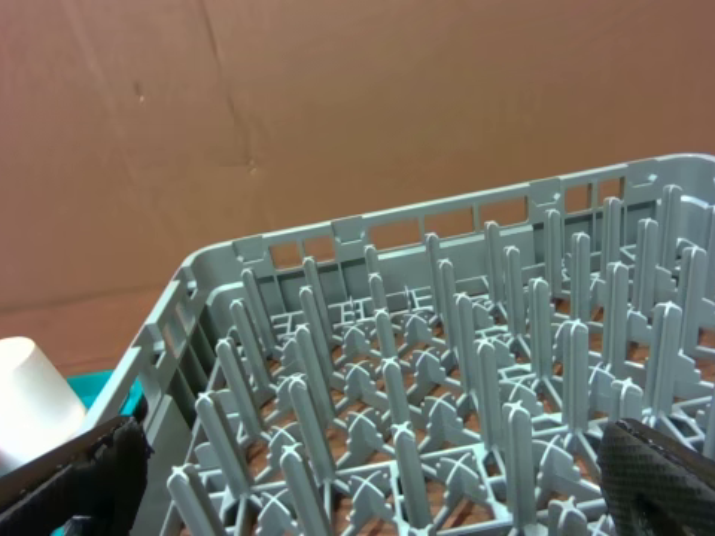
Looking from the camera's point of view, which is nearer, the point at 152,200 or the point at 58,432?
the point at 58,432

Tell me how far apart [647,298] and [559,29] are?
318 millimetres

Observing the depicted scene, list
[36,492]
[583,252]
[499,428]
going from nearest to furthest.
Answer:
[36,492] < [499,428] < [583,252]

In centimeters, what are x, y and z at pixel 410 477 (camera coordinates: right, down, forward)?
(2.7, 10.7, 24.7)

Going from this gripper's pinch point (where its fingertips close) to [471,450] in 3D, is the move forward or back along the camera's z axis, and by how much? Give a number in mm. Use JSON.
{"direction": "forward", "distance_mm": 210}

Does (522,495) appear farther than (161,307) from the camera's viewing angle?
No

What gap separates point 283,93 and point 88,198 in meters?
0.282

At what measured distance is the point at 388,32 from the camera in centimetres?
52.9

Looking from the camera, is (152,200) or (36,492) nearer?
(36,492)

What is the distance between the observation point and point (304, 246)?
45.7 centimetres

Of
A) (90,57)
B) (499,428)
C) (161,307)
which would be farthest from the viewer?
(90,57)

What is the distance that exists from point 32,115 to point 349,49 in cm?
37.6

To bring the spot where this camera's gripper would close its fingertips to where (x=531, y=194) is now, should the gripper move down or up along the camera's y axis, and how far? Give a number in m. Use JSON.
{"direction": "up", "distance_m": 0.102}

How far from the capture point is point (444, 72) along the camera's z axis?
546 millimetres

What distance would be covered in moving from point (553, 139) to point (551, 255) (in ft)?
0.668

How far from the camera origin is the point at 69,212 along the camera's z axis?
24.40 inches

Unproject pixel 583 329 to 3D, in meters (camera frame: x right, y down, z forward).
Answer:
(0.132, 0.036, 0.277)

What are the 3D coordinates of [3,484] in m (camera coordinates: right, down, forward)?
(-0.048, 0.029, 0.066)

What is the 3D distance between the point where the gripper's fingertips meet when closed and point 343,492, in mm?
231

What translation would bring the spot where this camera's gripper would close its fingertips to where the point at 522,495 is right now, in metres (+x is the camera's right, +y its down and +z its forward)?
(0.081, 0.081, 0.147)

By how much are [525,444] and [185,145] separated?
1.670 ft

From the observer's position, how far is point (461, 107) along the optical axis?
563 mm

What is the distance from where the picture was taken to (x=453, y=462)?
295 millimetres

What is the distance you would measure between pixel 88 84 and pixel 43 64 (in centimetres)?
4.9

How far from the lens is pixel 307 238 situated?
0.454 meters

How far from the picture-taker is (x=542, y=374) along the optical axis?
345mm

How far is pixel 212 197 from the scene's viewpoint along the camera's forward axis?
2.000ft
